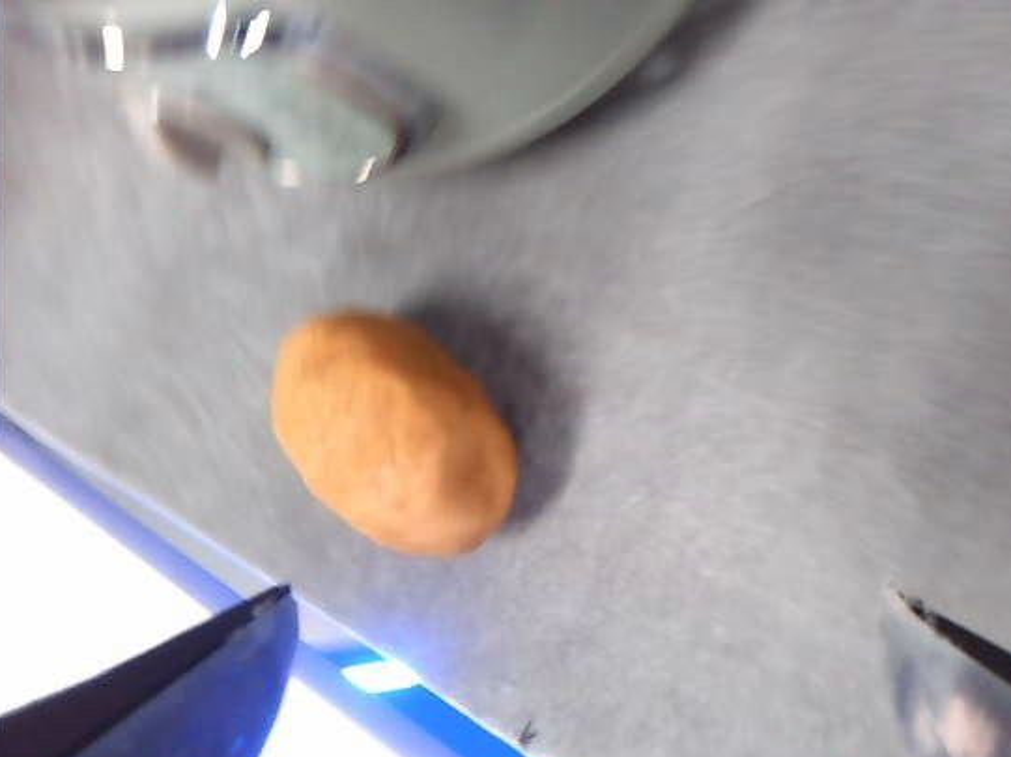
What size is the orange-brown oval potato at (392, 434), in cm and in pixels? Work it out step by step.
True span ≈ 9.0 cm
Endpoints: (291, 333), (490, 532)
Span in the image = √((490 − 291)² + (532 − 333)²) = 281 px
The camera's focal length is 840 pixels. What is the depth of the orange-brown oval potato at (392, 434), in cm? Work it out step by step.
Depth = focal length × true span / span in the image = 840 × 9.0 / 281 = 26.9 cm
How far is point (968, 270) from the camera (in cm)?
23.5
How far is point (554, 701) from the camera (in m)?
0.275
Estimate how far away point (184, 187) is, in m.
0.358
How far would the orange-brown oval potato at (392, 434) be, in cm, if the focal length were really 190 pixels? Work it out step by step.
Depth = focal length × true span / span in the image = 190 × 9.0 / 281 = 6.1 cm
